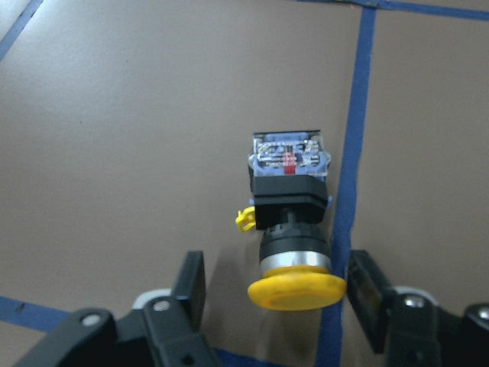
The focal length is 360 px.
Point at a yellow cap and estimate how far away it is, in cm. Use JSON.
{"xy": [299, 288], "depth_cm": 12.8}
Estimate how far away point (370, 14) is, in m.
0.244
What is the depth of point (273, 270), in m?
0.137
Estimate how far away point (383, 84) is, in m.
0.216
